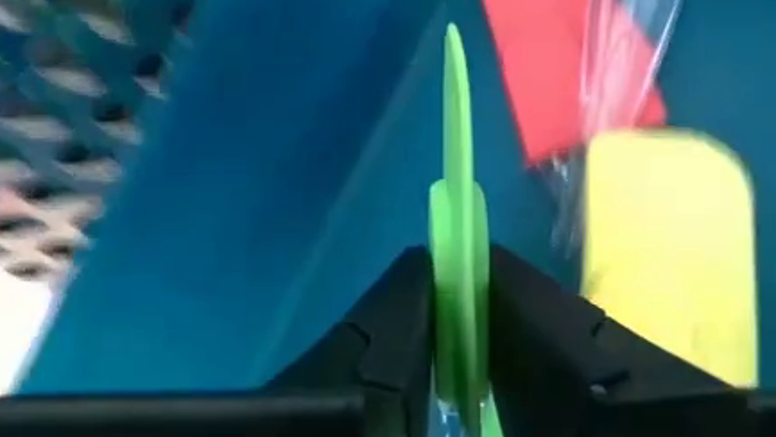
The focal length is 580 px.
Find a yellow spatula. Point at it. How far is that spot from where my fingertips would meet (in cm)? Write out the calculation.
Where the fingertips would meet: pixel (447, 265), depth: about 11.0 cm
Yellow spatula: pixel (669, 219), depth: about 11.1 cm
Ahead = object depth - fingertip depth = 11.1 - 11.0 = 0.1 cm
Right of the fingertips: about 4.3 cm
Down from the fingertips: about -0.8 cm
Total distance = sqrt(ahead^2 + right^2 + down^2) = sqrt(0.1^2 + 4.3^2 + (-0.8)^2) = 4.4 cm
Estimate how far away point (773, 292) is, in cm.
11.8
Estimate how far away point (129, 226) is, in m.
0.113
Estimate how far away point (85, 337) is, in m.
0.115
